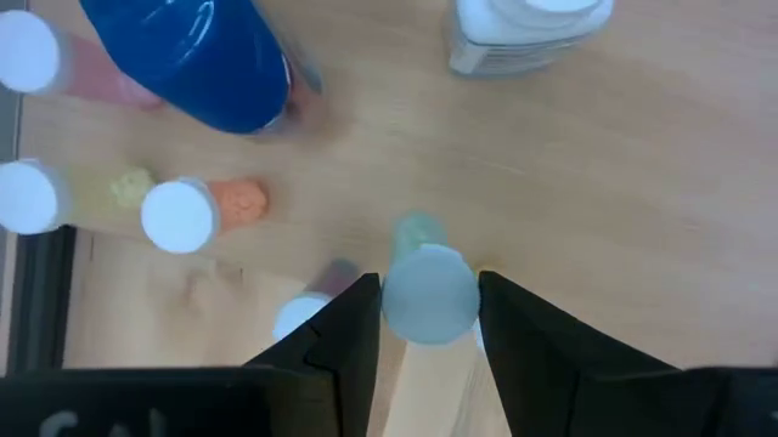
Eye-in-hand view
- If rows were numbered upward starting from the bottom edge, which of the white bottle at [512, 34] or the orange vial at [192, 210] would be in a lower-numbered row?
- The orange vial.
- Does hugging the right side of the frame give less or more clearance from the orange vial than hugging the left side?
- More.
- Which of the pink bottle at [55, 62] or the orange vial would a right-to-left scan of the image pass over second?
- The pink bottle.
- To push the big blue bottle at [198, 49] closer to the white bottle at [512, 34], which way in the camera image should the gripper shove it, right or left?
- Right.
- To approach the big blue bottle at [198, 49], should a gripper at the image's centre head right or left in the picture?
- Left.
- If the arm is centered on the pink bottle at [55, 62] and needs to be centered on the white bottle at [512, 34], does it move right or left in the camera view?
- Right.
